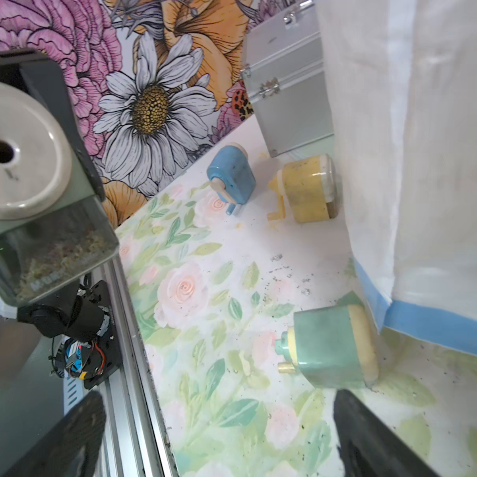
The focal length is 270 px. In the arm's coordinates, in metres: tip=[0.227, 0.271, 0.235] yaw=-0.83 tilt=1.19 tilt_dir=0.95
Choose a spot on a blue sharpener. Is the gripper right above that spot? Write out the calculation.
Blue sharpener: at (231, 175)
Going straight down, the gripper lands at: (327, 452)
Gap right in the picture ≈ -0.060 m
Gap up in the picture ≈ 0.348 m
Picture right, in the arm's axes = (cos(yaw), sin(yaw)) = (cos(-0.83), sin(-0.83)) = (0.675, -0.738)
Picture up, in the arm's axes = (-sin(yaw), cos(yaw)) = (0.738, 0.675)
Move = gap right × picture right + gap up × picture up = -0.060 × (0.675, -0.738) + 0.348 × (0.738, 0.675) = (0.216, 0.279) m
Target = tip + move = (0.227, 0.271) + (0.216, 0.279) = (0.443, 0.550) m
Length of the move = √(0.216² + 0.279²) = 0.353 m
Lined up (within 0.02 m)? 0.353 ≥ 0.02, so no
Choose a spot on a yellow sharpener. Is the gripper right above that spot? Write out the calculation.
Yellow sharpener: at (306, 188)
Going straight down, the gripper lands at: (327, 452)
Gap right in the picture ≈ 0.047 m (as if seen from straight overhead; perspective puts the point's pixel left of the landing spot)
Gap up in the picture ≈ 0.269 m
Picture right, in the arm's axes = (cos(yaw), sin(yaw)) = (cos(-0.83), sin(-0.83)) = (0.675, -0.738)
Picture up, in the arm's axes = (-sin(yaw), cos(yaw)) = (0.738, 0.675)
Move = gap right × picture right + gap up × picture up = 0.047 × (0.675, -0.738) + 0.269 × (0.738, 0.675) = (0.230, 0.147) m
Target = tip + move = (0.227, 0.271) + (0.230, 0.147) = (0.457, 0.418) m
Length of the move = √(0.230² + 0.147²) = 0.273 m
Lined up (within 0.02 m)? 0.273 ≥ 0.02, so no
